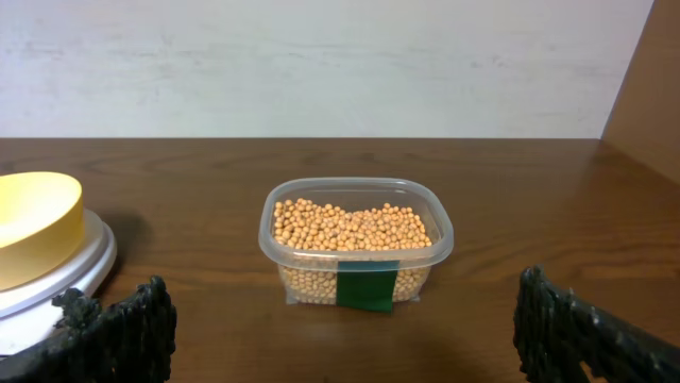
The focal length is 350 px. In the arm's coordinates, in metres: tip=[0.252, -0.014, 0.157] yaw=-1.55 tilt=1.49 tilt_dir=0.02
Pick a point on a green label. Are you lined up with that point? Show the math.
Green label: at (364, 286)
Spot straight below the gripper: below the image
Offset right in the image ≈ 0.022 m
Offset up in the image ≈ 0.136 m
Image right, in the arm's axes = (cos(yaw), sin(yaw)) = (cos(-1.55), sin(-1.55)) = (0.021, -1.000)
Image up, in the arm's axes = (-sin(yaw), cos(yaw)) = (1.000, 0.021)
Move = offset right * image right + offset up * image up = 0.022 * (0.021, -1.000) + 0.136 * (1.000, 0.021) = (0.136, -0.019) m
New position = tip + move = (0.252, -0.014) + (0.136, -0.019) = (0.388, -0.033) m
Distance to move = sqrt(0.136^2 + (-0.019)^2) = 0.137 m
Lined up (within 0.02 m)? 0.137 >= 0.02, so no
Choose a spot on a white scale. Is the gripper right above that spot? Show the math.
White scale: at (29, 314)
Spot straight below the gripper: below the image
Offset right in the image ≈ -0.232 m
Offset up in the image ≈ 0.112 m
Image right, in the arm's axes = (cos(yaw), sin(yaw)) = (cos(-1.55), sin(-1.55)) = (0.021, -1.000)
Image up, in the arm's axes = (-sin(yaw), cos(yaw)) = (1.000, 0.021)
Move = offset right * image right + offset up * image up = -0.232 * (0.021, -1.000) + 0.112 * (1.000, 0.021) = (0.107, 0.234) m
New position = tip + move = (0.252, -0.014) + (0.107, 0.234) = (0.359, 0.220) m
Distance to move = sqrt(0.107^2 + 0.234^2) = 0.257 m
Lined up (within 0.02 m)? 0.257 >= 0.02, so no
